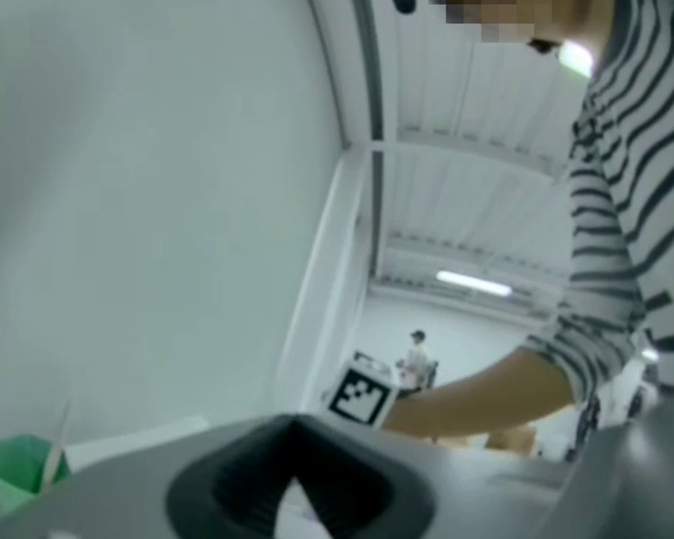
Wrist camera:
What's the depth to the spot at [356, 128], in centimetres? Number only. 159
When you look at this picture and think about how far things are from the camera, which would you say is nearer, the spot at [202, 158] or the spot at [421, 152]? spot at [202, 158]
How far is the spot at [479, 287] to the spot at [421, 152], in centimetres? Number only. 291
Where along the depth axis is the spot at [479, 287], counting from the camera, in centimetres? Number only. 373
which one is more distant the spot at [492, 230] or the spot at [289, 407] spot at [492, 230]
What's the depth to the spot at [272, 145], in centimetres? Number only. 73
